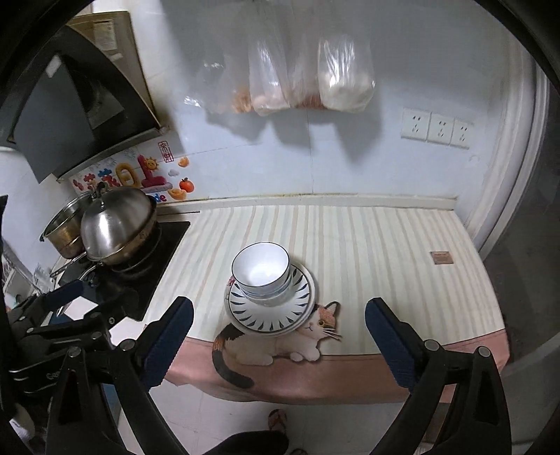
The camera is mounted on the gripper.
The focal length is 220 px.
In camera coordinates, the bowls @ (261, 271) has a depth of 464 mm.
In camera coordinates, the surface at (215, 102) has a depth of 434 mm.
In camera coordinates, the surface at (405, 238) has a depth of 569 mm.
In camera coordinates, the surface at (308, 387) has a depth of 346 mm.
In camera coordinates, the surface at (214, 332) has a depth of 457 mm.
